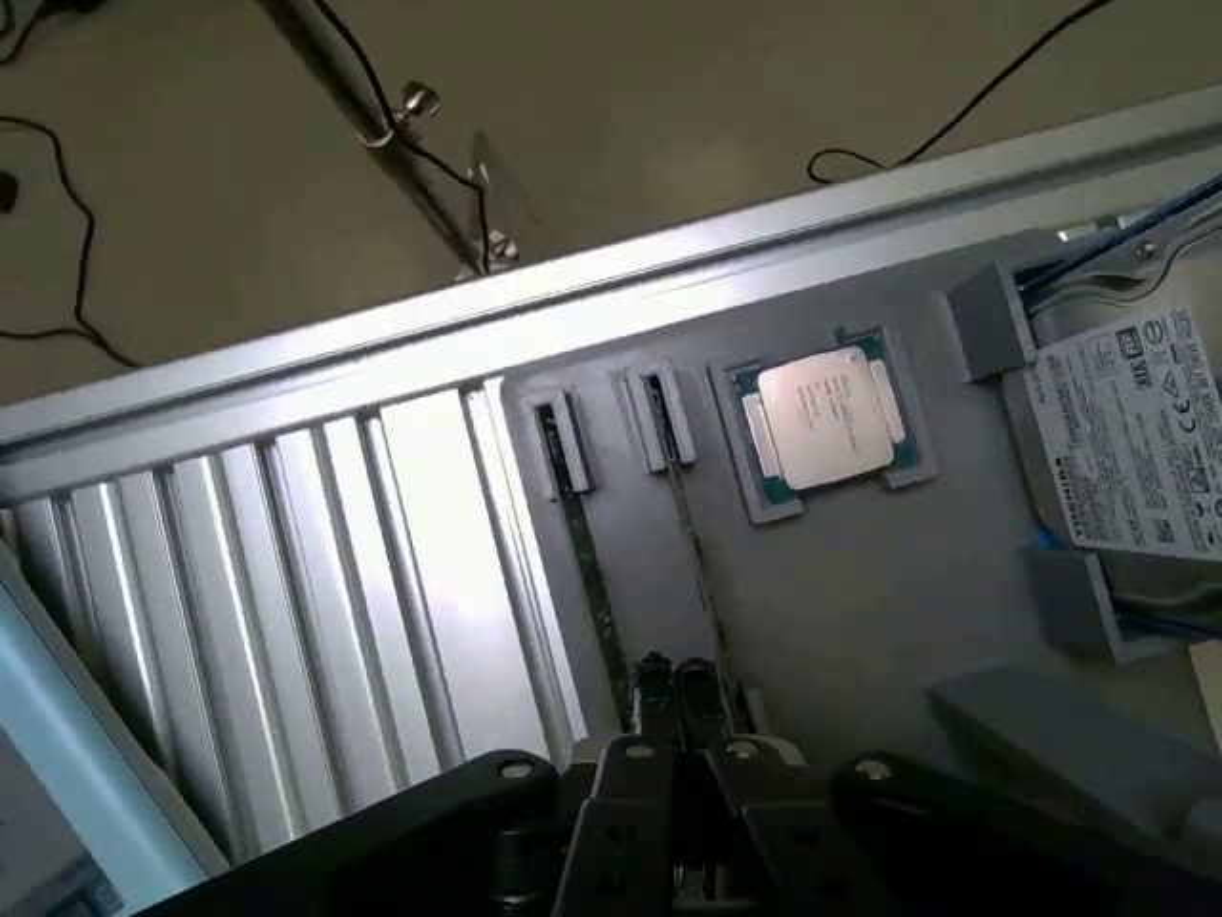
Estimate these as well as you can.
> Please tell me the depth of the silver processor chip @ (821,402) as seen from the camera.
24.8 centimetres
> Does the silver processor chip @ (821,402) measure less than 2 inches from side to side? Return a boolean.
True
